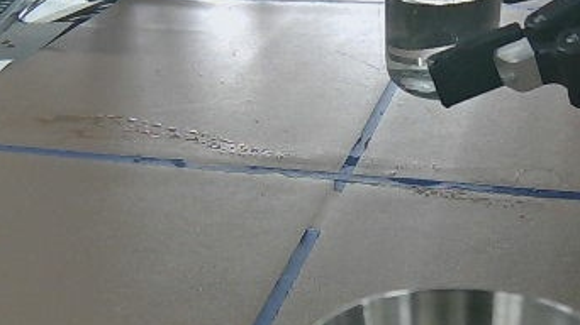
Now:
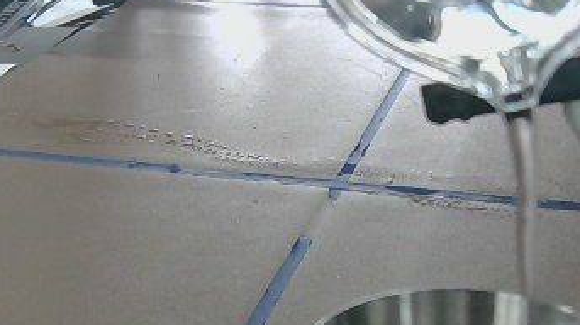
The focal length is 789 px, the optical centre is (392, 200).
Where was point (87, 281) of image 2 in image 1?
[99, 274]
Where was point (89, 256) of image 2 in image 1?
[99, 250]
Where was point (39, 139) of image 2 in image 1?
[43, 135]
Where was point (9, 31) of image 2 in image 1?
[1, 27]
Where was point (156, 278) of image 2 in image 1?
[168, 270]
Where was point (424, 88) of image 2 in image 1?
moved
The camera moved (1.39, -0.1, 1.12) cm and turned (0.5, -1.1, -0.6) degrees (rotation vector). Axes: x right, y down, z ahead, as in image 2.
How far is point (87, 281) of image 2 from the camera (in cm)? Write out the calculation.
In image 1: (99, 274)
Lens distortion: small
With the camera's turn undone = (99, 274) rotated by (-0.5, 1.1, 0.6) degrees = (115, 277)
Shift in x = 115 - 87 = 28 px
Pixels from centre = 115 - 392 = -277 px
Depth = (focal length · move right - pixels from centre · move ahead) / shift = (789 · 1.39 - (-277) · 1.12) / 28 = (1096.71 - (-310.24)) / 28 = 1406.95 / 28 = 50.2 cm
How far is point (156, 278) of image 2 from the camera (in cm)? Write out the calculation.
In image 1: (168, 270)
Lens distortion: small
With the camera's turn undone = (168, 270) rotated by (-0.5, 1.1, 0.6) degrees = (183, 274)
Shift in x = 183 - 156 = 27 px
Pixels from centre = 183 - 392 = -209 px
Depth = (focal length · move right - pixels from centre · move ahead) / shift = (789 · 1.39 - (-209) · 1.12) / 27 = (1096.71 - (-234.08)) / 27 = 1330.79 / 27 = 49.3 cm
